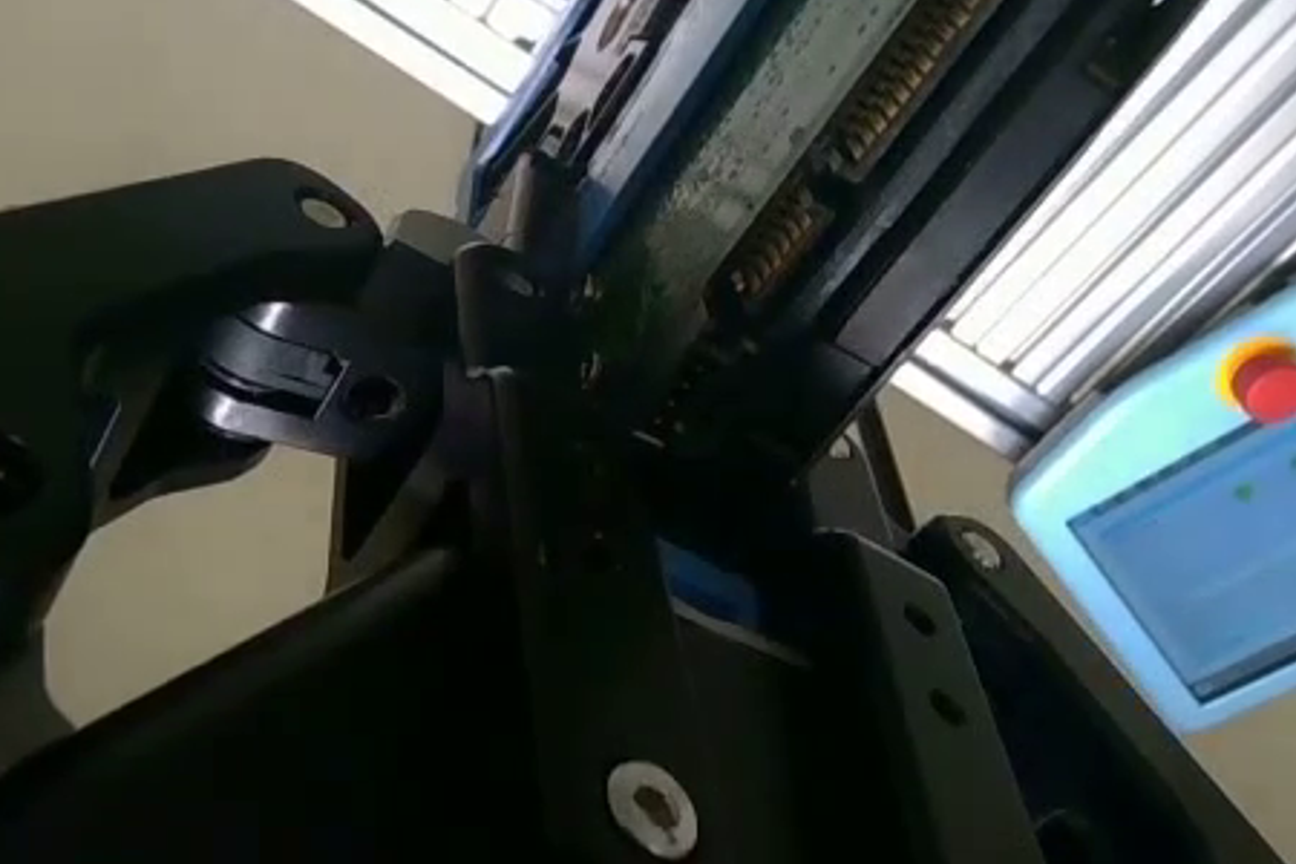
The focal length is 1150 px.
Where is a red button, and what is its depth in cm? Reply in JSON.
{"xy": [1268, 384], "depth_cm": 48.2}
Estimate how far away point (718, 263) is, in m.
0.113
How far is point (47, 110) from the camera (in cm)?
140.9
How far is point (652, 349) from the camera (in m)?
0.118
